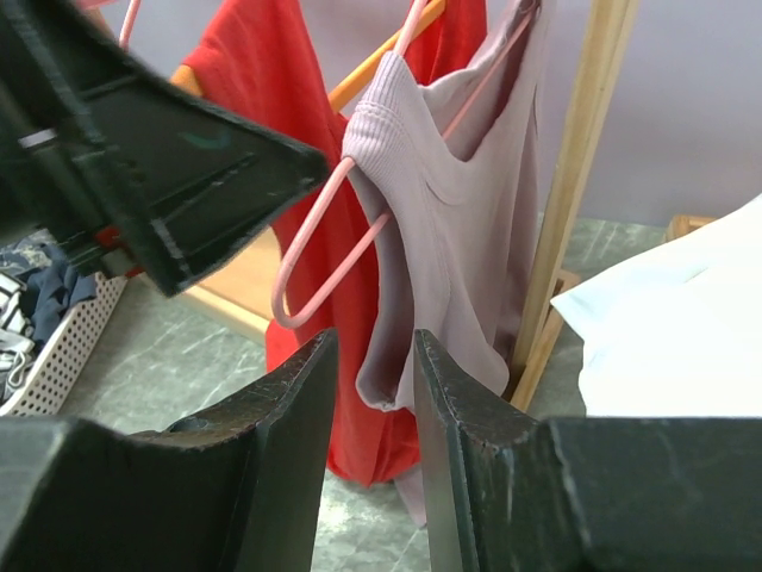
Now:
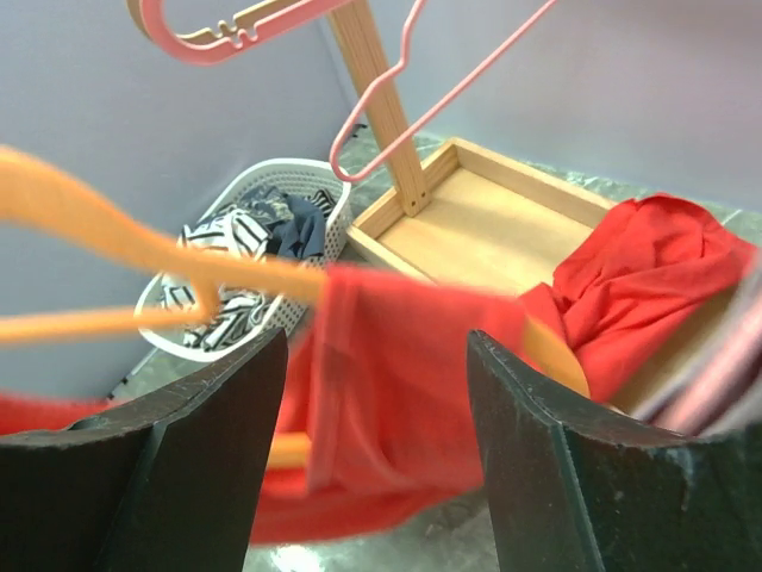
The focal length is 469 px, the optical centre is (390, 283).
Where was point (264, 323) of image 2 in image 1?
[29, 384]
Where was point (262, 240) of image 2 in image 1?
[13, 292]
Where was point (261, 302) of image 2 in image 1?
[20, 361]
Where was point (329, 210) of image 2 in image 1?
hidden
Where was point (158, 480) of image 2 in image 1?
on the gripper
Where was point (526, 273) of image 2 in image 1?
hidden
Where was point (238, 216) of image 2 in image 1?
out of view
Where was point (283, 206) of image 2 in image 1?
[38, 253]
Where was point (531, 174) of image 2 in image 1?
hidden
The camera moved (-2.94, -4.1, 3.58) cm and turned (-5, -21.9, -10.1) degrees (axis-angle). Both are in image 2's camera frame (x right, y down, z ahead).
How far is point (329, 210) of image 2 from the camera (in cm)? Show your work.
In image 1: hidden, so can't triangulate
Depth by eye: about 67.3 cm
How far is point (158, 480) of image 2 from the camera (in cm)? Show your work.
In image 1: it moves with the camera, so can't triangulate
Depth by eye: about 7.0 cm
